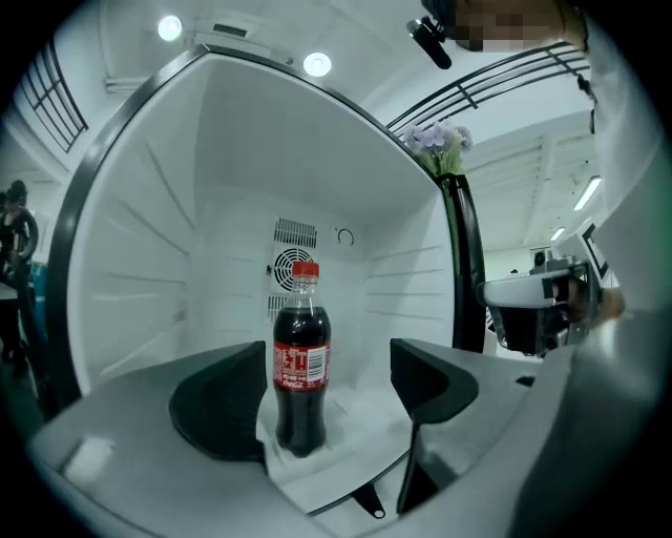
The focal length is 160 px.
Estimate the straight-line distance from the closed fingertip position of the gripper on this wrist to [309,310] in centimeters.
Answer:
5.7

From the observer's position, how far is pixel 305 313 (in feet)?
0.496

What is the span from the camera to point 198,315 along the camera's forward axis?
7.89 inches

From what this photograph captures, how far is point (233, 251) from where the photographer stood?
241mm

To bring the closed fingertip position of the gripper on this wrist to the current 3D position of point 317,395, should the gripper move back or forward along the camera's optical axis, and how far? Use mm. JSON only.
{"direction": "forward", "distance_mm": 32}

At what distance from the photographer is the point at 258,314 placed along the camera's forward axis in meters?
0.256

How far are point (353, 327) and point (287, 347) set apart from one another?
256mm

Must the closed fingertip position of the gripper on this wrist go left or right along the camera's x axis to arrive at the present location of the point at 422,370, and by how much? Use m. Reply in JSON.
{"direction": "right", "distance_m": 0.027}

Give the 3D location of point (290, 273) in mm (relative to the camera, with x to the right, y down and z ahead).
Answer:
(-86, 13, 292)

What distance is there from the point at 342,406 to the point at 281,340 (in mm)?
263

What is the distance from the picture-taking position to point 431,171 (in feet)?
0.783

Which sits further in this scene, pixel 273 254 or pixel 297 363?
pixel 273 254

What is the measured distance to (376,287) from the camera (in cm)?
35.6

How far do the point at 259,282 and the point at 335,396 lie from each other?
300mm

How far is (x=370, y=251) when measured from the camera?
1.257 ft

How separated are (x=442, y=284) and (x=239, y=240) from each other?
354mm

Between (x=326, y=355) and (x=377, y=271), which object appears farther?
(x=377, y=271)

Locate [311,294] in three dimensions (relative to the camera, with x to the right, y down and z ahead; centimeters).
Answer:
(-2.6, 2.9, 16.6)

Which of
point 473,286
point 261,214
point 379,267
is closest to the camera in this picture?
point 473,286

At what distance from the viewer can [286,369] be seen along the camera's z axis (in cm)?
13.6

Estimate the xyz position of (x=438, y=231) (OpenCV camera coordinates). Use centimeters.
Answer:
(18.3, -6.3, 24.9)

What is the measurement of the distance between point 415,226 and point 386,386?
34.0 cm

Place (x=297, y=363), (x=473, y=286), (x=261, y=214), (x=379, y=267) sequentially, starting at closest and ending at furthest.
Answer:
(x=297, y=363)
(x=473, y=286)
(x=261, y=214)
(x=379, y=267)

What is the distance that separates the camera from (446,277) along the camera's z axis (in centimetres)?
23.2

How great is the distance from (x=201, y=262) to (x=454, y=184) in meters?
0.464

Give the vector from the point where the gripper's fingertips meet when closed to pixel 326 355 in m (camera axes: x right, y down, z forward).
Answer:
(-0.018, 0.037, 0.040)

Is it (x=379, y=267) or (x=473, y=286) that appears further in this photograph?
(x=379, y=267)
